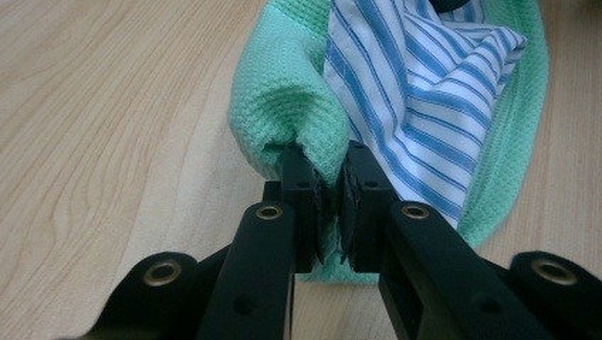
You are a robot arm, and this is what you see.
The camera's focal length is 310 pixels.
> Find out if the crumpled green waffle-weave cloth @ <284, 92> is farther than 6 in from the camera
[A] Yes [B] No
B
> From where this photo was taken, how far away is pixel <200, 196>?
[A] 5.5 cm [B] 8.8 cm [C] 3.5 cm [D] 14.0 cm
D
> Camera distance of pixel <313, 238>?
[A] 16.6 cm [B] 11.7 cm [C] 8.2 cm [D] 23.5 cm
C
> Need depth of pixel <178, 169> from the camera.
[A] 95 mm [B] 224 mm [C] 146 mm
C
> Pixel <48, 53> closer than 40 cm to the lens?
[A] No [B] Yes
B
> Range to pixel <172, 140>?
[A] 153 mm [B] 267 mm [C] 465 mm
A
